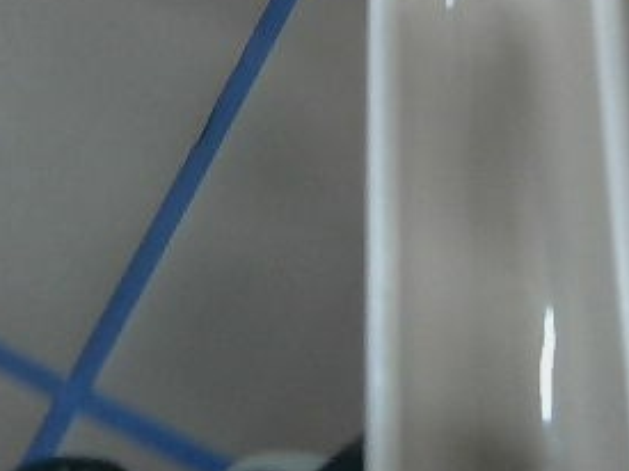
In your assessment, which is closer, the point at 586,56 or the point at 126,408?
the point at 586,56

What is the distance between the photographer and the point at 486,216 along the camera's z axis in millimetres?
135

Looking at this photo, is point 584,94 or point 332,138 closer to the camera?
point 584,94

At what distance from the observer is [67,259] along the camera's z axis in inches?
16.25

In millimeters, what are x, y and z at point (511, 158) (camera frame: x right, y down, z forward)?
(25, -10, 136)

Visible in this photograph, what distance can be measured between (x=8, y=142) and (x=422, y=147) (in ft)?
1.050

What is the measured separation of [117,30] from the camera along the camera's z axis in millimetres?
421

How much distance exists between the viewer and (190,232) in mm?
407

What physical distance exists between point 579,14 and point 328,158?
0.277 m

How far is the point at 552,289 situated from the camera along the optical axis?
0.133m

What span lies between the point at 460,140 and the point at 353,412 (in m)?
0.268

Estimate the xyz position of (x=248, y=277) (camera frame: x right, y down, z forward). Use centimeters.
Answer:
(-2.4, 1.5, 40.2)

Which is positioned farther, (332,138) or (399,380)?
(332,138)

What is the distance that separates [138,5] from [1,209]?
0.094 metres

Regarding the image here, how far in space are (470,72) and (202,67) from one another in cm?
28.8

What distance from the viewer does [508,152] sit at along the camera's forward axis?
0.136 m

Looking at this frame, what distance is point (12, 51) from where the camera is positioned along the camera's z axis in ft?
1.397

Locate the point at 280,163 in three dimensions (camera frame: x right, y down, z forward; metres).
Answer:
(-0.013, -0.027, 0.405)

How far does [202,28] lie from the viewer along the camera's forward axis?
1.365 feet

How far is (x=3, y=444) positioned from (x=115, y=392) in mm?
45

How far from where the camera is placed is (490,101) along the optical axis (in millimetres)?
137
